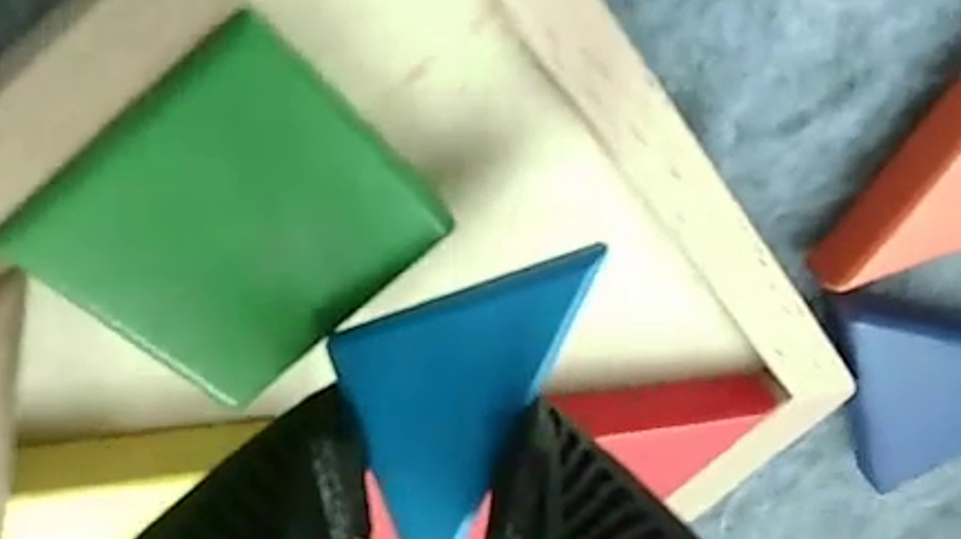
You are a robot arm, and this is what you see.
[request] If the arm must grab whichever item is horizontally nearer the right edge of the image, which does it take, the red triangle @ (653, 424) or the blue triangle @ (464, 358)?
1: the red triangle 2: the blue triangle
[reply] 1
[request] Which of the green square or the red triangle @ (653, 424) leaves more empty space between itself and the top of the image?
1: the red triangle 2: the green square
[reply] 1
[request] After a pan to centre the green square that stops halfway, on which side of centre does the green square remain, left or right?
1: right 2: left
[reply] 2
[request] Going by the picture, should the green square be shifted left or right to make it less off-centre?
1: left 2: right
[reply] 2
